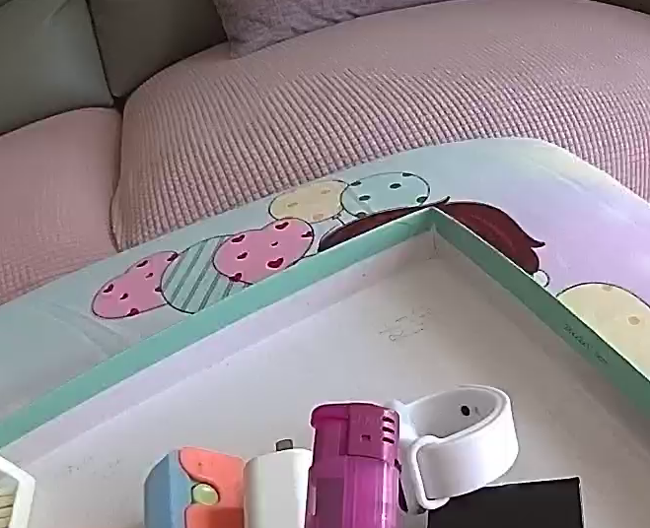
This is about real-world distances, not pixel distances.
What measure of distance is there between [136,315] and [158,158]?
0.262 m

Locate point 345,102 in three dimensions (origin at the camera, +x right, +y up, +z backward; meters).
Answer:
(0.018, 0.149, -0.545)

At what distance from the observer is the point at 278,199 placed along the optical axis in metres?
0.419

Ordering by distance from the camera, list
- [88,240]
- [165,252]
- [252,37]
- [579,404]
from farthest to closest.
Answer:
[252,37] > [88,240] > [165,252] > [579,404]

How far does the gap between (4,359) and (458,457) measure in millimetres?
297

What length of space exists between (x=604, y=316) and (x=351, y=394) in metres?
0.122

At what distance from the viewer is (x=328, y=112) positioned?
536mm

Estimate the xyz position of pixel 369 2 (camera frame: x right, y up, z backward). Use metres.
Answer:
(0.059, 0.374, -0.800)

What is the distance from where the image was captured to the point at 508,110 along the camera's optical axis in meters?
0.522

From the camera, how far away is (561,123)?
52.4cm

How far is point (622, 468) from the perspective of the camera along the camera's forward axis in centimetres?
20.0

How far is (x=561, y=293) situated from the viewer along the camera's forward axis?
276mm

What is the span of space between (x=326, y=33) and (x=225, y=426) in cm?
62.8

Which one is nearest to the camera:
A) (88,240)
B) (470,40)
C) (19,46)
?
(88,240)

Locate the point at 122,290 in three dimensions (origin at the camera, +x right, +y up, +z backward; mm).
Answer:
(-127, -13, -369)

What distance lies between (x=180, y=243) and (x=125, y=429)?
0.515ft

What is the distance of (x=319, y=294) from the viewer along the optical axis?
30.1 cm

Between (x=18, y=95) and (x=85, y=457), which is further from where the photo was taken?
(x=18, y=95)

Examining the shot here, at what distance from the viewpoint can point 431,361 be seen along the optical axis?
264 mm

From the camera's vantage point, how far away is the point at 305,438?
0.243 meters

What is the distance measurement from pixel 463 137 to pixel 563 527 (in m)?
0.400

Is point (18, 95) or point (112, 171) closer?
point (112, 171)

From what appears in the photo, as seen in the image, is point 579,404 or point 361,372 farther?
point 361,372
